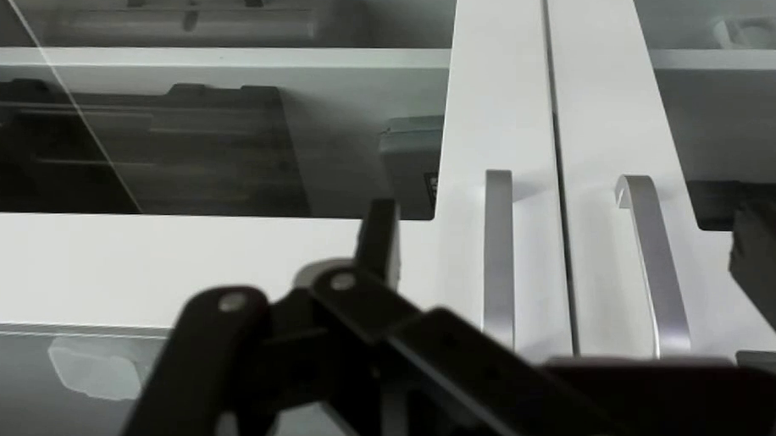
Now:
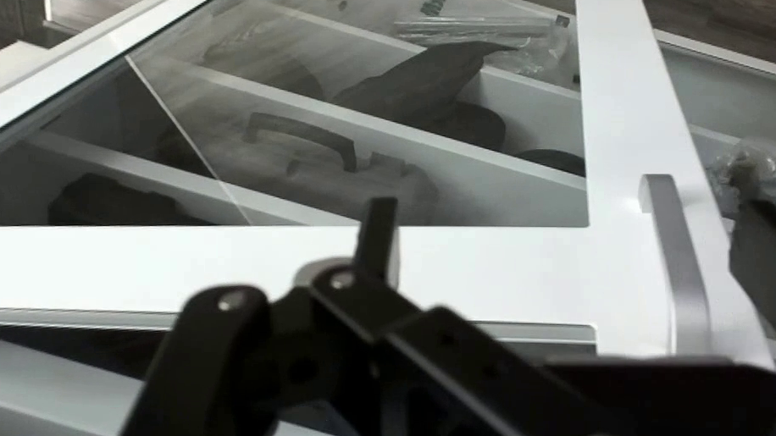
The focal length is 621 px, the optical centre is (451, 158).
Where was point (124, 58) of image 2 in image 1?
out of view
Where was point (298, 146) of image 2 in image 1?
out of view
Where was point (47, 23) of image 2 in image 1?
out of view
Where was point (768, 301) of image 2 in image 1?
on the gripper
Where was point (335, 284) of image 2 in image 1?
on the gripper
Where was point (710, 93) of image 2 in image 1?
out of view
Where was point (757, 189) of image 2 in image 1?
out of view
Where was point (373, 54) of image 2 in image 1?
out of view
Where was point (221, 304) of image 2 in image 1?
on the gripper
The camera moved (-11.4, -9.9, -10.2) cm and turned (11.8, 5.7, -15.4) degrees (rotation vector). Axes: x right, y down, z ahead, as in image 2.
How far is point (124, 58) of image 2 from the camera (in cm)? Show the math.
In image 1: out of view, so can't triangulate
Estimated depth ≈ 73.1 cm
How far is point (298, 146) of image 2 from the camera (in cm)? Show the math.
In image 1: out of view, so can't triangulate
Estimated depth ≈ 75.1 cm
